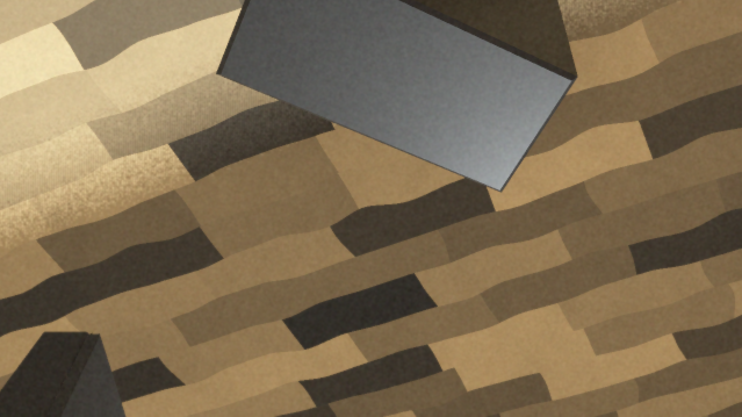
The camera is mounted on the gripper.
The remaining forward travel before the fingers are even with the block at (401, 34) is 11.6 cm.
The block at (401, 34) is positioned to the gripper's left.
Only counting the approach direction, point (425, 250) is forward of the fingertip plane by 18.4 cm.
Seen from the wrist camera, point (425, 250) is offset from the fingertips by 1.1 cm to the left.
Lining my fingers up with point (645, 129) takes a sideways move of 7.7 cm to the right.
